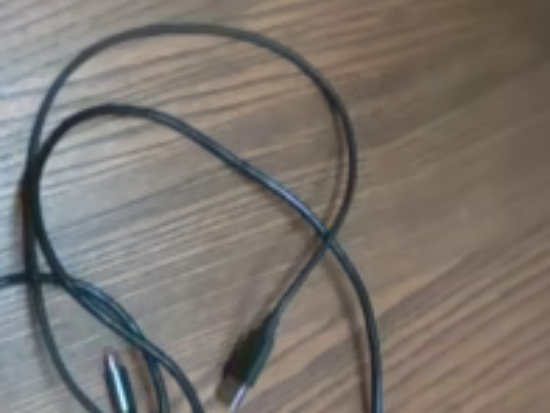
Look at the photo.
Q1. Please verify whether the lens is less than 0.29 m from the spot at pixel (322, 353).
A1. No.

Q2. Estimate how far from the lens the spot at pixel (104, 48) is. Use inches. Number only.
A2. 17.7

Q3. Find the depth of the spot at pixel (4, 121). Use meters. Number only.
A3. 0.422

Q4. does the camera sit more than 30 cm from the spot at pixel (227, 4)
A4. Yes.

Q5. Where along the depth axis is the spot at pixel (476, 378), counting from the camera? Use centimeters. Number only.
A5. 52.2

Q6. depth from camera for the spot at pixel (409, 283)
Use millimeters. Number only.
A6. 510

